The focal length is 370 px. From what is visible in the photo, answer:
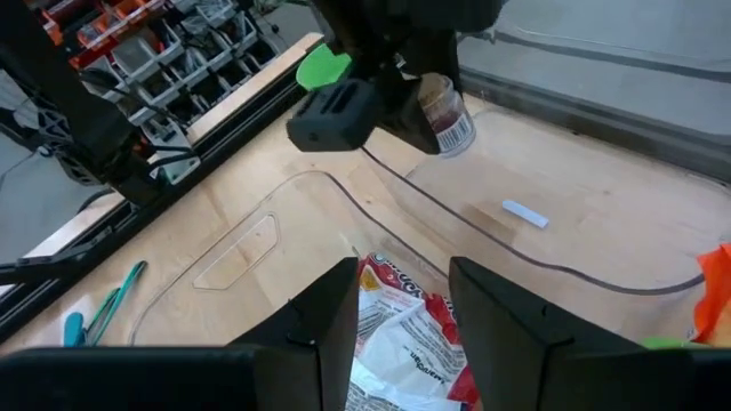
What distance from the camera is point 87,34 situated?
1676mm

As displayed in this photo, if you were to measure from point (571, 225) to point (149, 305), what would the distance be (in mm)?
433

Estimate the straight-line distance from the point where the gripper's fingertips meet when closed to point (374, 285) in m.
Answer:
0.128

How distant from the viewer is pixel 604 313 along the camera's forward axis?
233 mm

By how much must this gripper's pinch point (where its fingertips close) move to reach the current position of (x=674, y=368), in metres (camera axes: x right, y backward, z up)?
(0.020, 0.072, 0.002)

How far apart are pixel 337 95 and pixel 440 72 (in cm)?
10.2

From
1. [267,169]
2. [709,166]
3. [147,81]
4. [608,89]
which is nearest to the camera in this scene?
[709,166]

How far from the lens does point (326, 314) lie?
0.226ft

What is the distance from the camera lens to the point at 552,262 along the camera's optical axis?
26.6 centimetres

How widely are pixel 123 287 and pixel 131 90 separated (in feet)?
5.775

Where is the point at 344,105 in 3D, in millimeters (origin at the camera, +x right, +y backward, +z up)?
(-12, -190, 53)

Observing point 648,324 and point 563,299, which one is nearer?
point 648,324

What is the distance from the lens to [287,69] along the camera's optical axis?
0.601m

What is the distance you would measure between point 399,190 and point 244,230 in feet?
0.614

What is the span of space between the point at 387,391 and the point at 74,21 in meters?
2.201

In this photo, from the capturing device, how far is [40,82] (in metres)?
0.357

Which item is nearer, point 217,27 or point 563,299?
point 563,299

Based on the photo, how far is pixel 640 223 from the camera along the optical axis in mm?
257

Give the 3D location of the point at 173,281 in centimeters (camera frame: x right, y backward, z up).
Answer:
(-22.2, -42.1, -8.4)

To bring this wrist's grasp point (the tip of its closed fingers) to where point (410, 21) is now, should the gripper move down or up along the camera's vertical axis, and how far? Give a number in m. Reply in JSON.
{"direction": "up", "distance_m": 0.121}

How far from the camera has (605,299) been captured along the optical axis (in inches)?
9.35

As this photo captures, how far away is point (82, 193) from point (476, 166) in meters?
3.268

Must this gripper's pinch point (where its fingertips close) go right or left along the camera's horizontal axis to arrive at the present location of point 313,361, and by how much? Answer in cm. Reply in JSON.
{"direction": "left", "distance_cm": 1.9}

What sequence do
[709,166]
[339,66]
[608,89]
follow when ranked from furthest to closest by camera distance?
[339,66], [608,89], [709,166]

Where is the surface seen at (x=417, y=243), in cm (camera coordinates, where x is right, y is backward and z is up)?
(4.4, -32.1, -3.1)

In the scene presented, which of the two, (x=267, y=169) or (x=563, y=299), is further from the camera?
(x=267, y=169)

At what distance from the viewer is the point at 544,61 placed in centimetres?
38.6
